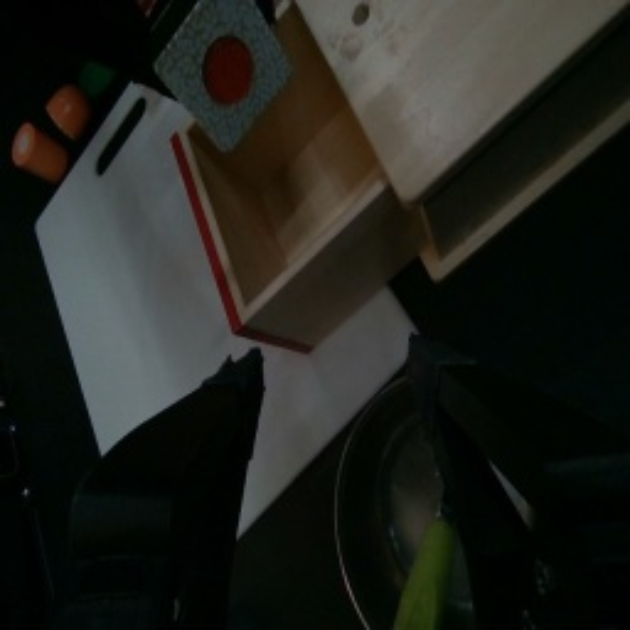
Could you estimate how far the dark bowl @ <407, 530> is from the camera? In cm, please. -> About 22.4 centimetres from the camera.
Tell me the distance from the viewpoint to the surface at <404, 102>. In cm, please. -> It's about 15.5 centimetres away.
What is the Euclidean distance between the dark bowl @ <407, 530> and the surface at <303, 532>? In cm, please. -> My estimate is 6.8 centimetres.
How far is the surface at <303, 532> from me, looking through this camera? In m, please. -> Approximately 0.251 metres.
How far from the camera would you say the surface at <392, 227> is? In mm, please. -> The depth is 195 millimetres.
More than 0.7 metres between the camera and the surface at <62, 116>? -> No.
